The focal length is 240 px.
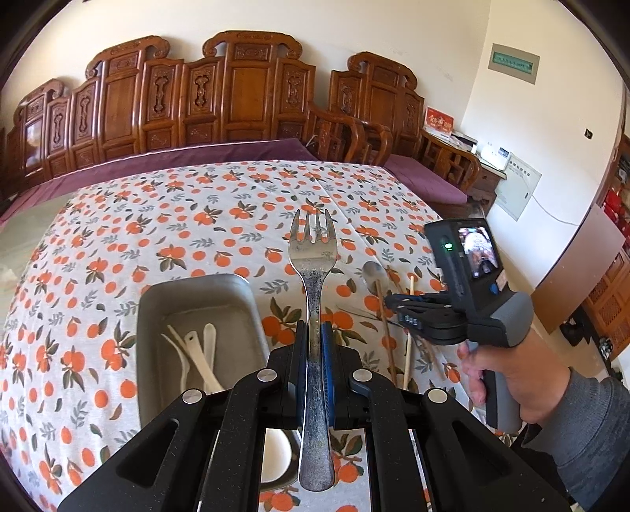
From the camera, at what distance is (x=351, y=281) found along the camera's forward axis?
1.134 feet

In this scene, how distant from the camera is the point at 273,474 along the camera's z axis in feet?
0.505

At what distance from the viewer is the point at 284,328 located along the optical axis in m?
0.272

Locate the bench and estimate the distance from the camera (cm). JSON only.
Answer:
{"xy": [248, 98], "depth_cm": 97.5}

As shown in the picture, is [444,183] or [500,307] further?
[444,183]

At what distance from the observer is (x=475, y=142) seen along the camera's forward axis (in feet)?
4.613

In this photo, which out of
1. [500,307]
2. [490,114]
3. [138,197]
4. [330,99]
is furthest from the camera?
[490,114]

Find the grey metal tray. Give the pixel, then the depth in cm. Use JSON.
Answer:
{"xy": [154, 315], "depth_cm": 21.5}

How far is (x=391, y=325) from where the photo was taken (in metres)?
0.299

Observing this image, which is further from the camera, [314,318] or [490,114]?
[490,114]

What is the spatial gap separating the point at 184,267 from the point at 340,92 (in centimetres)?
132.3

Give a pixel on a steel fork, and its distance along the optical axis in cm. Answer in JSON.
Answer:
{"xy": [313, 276], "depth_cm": 13.8}

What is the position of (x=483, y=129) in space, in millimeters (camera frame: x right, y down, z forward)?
(1327, -1091, 1325)

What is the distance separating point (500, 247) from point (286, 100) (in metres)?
1.769

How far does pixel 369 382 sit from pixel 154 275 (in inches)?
12.65

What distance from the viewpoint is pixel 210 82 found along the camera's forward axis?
0.857m

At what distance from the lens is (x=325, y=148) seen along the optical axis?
0.980 metres

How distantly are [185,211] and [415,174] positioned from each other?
1.087 metres

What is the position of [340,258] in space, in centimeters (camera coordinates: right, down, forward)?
(4.0, -1.4, 37.6)

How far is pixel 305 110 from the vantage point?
1101 millimetres
